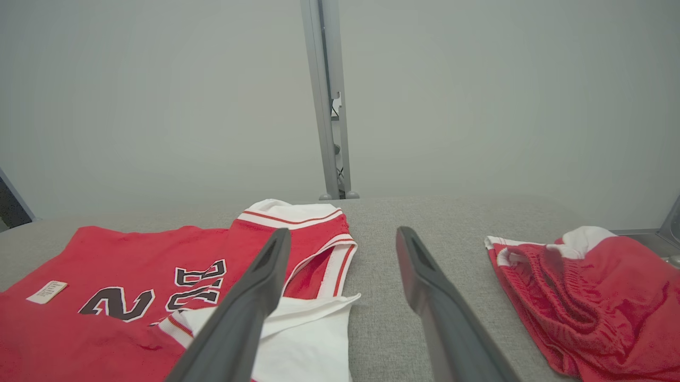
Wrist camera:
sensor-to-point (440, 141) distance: 66.6 cm
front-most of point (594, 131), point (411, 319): Point (411, 319)
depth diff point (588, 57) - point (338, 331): 35.3 cm
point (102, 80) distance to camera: 63.5 cm
